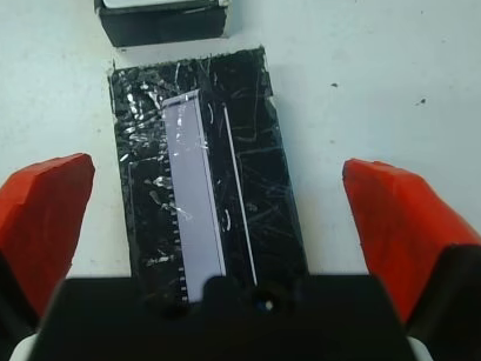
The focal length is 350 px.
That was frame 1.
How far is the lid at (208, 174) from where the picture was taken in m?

Roughly 0.117 meters from the viewpoint.

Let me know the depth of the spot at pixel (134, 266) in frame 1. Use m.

Its depth is about 0.111 meters.

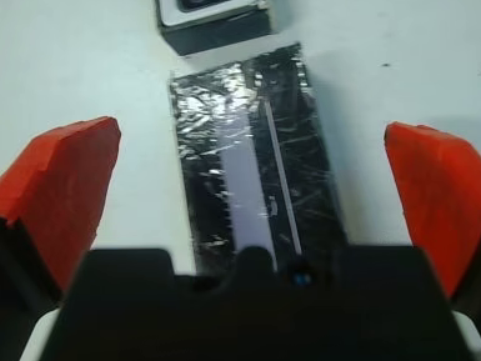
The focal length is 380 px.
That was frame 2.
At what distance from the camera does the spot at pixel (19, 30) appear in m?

Somewhere near 0.212 meters.

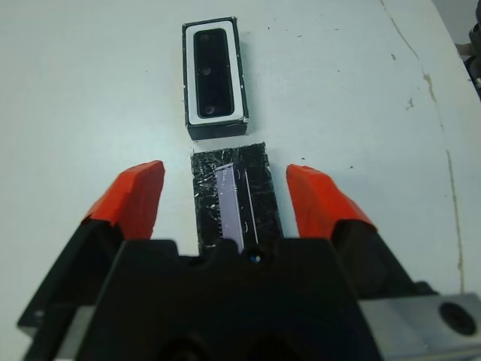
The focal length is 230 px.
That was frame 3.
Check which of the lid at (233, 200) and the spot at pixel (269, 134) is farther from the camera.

I'd go with the spot at pixel (269, 134).

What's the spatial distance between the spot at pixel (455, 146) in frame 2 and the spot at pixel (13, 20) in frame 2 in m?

About 0.236 meters apart.

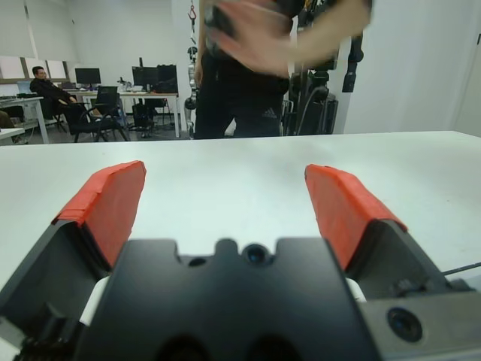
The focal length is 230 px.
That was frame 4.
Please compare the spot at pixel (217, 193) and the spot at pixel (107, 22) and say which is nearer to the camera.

It's the spot at pixel (217, 193).

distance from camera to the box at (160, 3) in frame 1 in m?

Roughly 0.131 meters.

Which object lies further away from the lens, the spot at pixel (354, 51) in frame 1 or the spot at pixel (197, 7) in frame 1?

That would be the spot at pixel (354, 51) in frame 1.

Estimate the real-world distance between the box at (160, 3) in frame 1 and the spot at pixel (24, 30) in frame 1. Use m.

My estimate is 0.067 meters.

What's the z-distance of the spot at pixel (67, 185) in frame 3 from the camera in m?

It's roughly 0.198 meters from the lens.

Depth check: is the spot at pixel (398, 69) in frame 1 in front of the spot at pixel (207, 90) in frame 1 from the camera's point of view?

no

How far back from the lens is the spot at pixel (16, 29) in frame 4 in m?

Roughly 3.189 meters.

